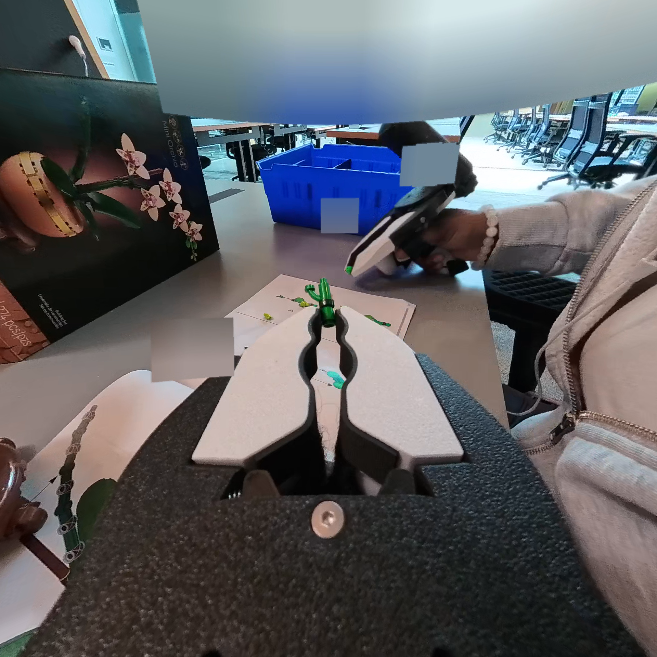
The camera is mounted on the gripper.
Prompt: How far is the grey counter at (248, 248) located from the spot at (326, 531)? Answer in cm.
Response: 42.7 cm

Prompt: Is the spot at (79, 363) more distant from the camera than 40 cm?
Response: no

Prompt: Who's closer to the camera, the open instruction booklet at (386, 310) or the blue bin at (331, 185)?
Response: the open instruction booklet

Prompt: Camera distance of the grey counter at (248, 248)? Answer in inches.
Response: 16.9 in

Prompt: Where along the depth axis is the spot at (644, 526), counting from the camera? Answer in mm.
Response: 123 mm

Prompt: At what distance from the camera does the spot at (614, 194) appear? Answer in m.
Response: 0.270 m

